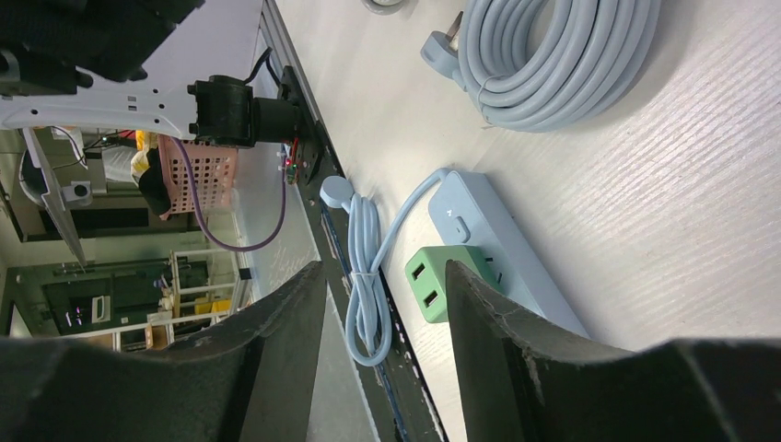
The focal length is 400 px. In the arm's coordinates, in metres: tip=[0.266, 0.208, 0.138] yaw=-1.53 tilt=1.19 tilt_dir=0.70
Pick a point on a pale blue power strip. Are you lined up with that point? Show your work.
Pale blue power strip: pixel (467, 211)
Going straight down, the gripper lands at: (584, 244)
Gap right in the image ≈ -0.065 m
Gap up in the image ≈ 0.017 m
Image right, in the arm's axes = (cos(yaw), sin(yaw)) = (cos(-1.53), sin(-1.53)) = (0.041, -0.999)
Image up, in the arm's axes = (-sin(yaw), cos(yaw)) = (0.999, 0.041)
Move = gap right × image right + gap up × image up = -0.065 × (0.041, -0.999) + 0.017 × (0.999, 0.041) = (0.014, 0.066) m
New position = tip + move = (0.266, 0.208) + (0.014, 0.066) = (0.280, 0.274) m
Distance to move = √(0.014² + 0.066²) = 0.067 m
Lined up (within 0.02 m)? 0.067 ≥ 0.02, so no
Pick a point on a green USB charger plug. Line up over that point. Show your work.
Green USB charger plug: pixel (424, 271)
Going straight down, the gripper lands at: (584, 244)
Gap right in the image ≈ -0.052 m
Gap up in the image ≈ -0.016 m
Image right, in the arm's axes = (cos(yaw), sin(yaw)) = (cos(-1.53), sin(-1.53)) = (0.041, -0.999)
Image up, in the arm's axes = (-sin(yaw), cos(yaw)) = (0.999, 0.041)
Move = gap right × image right + gap up × image up = -0.052 × (0.041, -0.999) + (-0.016) × (0.999, 0.041) = (-0.018, 0.051) m
New position = tip + move = (0.266, 0.208) + (-0.018, 0.051) = (0.248, 0.259) m
Distance to move = √((-0.018)² + 0.051²) = 0.054 m
Lined up already (within 0.02 m)? 0.054 ≥ 0.02, so no
